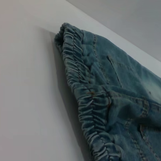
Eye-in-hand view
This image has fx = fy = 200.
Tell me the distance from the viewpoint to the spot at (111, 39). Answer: 21.5 in from the camera.
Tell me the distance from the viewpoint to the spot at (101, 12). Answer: 20.6 in from the camera.
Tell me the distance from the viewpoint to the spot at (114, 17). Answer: 21.5 in from the camera.
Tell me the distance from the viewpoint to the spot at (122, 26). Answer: 22.9 in from the camera.
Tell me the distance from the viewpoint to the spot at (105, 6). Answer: 20.1 in from the camera.
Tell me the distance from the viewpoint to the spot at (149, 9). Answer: 21.6 in from the camera.
